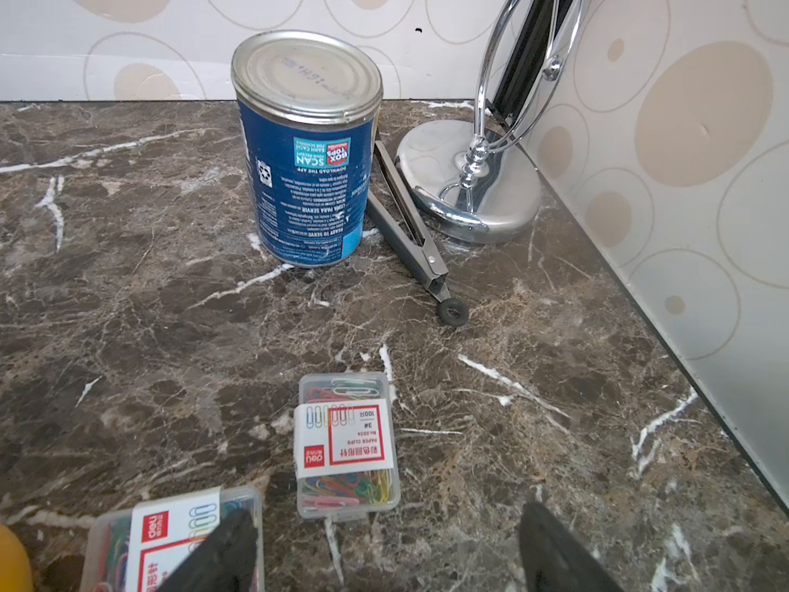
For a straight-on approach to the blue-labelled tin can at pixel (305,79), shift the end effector 4.8 centimetres to the left and 11.0 centimetres up.
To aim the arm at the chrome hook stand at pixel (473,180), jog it 7.5 centimetres to the right and 4.7 centimetres up.
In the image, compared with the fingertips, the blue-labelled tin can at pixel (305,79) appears higher.
